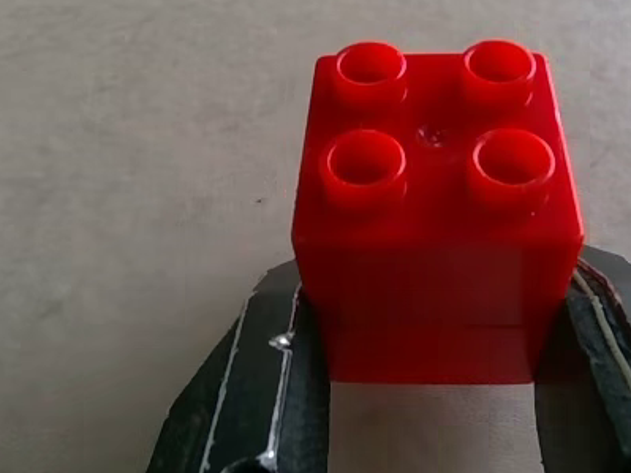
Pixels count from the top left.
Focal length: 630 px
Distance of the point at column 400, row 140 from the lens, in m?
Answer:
Approx. 0.075 m.
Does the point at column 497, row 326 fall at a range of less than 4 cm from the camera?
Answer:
No.
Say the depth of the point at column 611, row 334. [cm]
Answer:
Approx. 6.6 cm.
